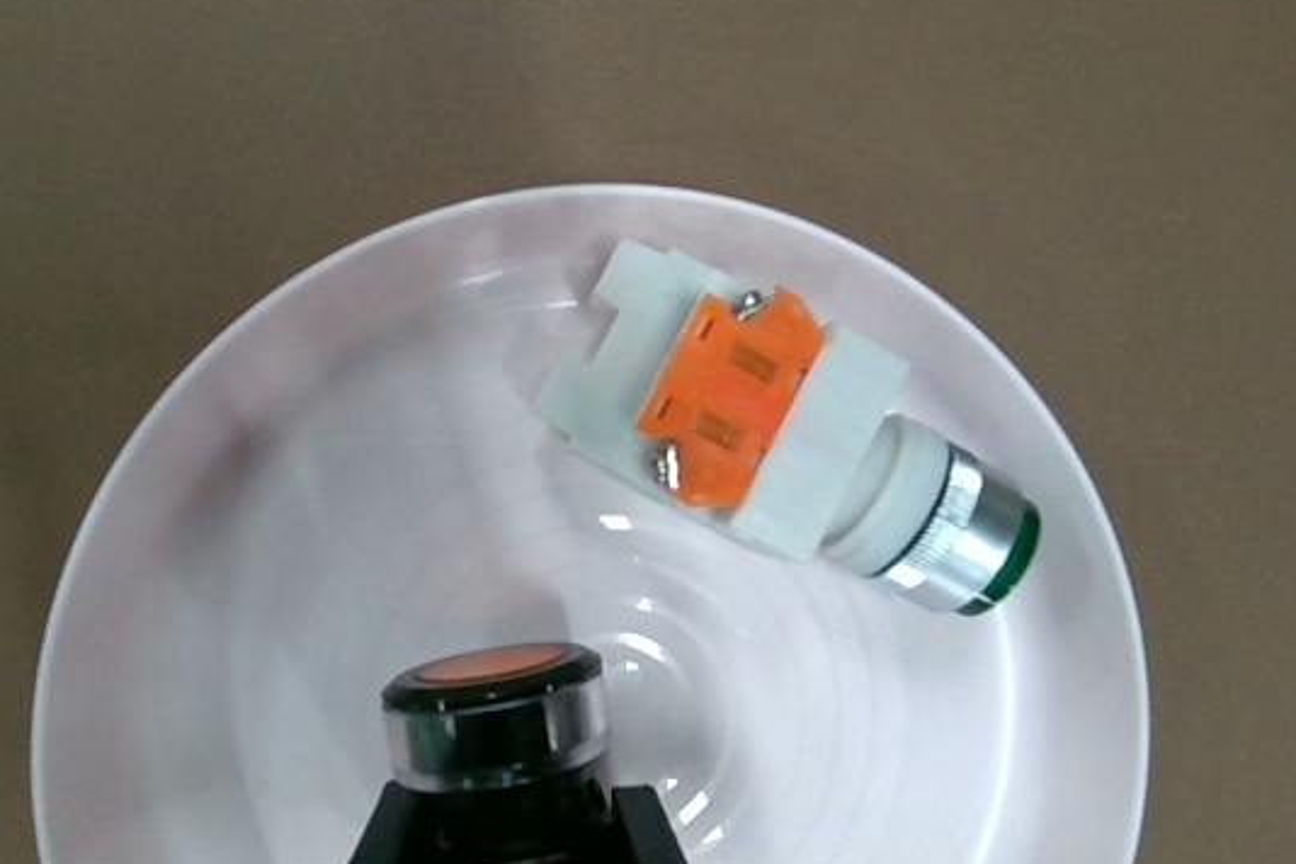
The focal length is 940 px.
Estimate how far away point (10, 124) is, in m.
0.159
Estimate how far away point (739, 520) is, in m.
0.143
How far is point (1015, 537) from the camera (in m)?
0.149
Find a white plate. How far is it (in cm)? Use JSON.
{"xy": [345, 506], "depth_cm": 16.3}
